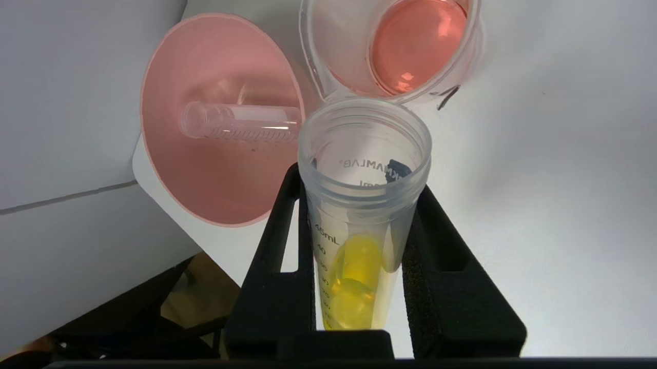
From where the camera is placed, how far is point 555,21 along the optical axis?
20.3 cm

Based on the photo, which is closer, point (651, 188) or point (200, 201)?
point (651, 188)

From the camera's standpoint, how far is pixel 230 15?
8.23 inches

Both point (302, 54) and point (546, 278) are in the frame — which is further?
point (302, 54)

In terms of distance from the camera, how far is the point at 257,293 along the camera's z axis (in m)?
0.073

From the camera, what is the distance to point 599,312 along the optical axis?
0.227 metres

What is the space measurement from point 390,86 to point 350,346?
8.60 inches

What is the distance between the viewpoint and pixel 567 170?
0.217 m

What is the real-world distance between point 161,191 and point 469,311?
0.384 metres

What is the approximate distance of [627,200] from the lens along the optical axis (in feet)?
0.679

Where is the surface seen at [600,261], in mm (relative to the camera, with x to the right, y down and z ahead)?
(185, 54, 220)

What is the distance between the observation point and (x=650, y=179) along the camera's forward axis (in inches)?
7.89

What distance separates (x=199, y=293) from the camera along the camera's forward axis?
1.523m

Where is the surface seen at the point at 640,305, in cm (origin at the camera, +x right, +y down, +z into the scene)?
(20.7, 8.1, 21.6)

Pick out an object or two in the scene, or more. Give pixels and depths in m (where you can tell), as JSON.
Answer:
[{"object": "empty clear tube", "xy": [238, 121]}, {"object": "pink bowl", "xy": [215, 184], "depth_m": 0.288}, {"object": "beaker", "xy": [406, 45]}]

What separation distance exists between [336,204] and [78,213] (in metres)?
0.415

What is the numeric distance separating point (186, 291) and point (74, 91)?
1.478 m

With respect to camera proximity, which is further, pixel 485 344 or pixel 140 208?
pixel 140 208
